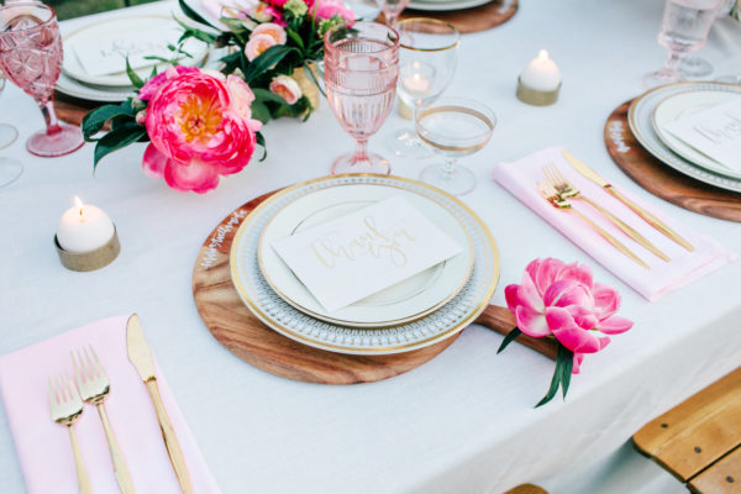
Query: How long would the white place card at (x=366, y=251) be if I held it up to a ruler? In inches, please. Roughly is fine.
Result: 7 in.
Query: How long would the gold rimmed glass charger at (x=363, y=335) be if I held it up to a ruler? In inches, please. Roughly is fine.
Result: 11 in.
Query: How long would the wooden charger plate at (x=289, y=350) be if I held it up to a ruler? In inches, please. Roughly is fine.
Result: 15 in.
